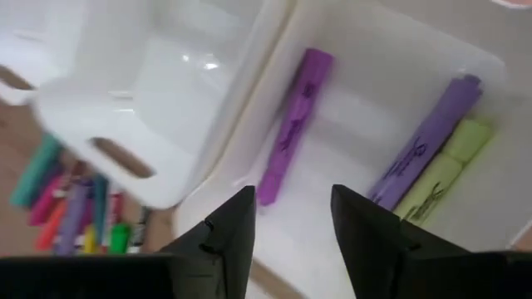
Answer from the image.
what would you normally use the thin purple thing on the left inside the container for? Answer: it looks like a marker, so it's normally used for drawing or coloring.
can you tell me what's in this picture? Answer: a black two-fingered gripper is over a white container with two purple markers and a yellow-green one inside, next to another white container and a bunch of colorful markers on a brown surface.
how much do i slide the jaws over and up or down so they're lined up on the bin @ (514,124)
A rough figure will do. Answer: 5 inches right and 0 inches up, then it's aligned.
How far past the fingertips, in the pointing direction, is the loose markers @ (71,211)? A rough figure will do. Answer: Close to 6 inches.
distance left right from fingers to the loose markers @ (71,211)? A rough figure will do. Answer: From here, 9 inches left.
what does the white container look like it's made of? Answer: it looks like it's made of smooth plastic.
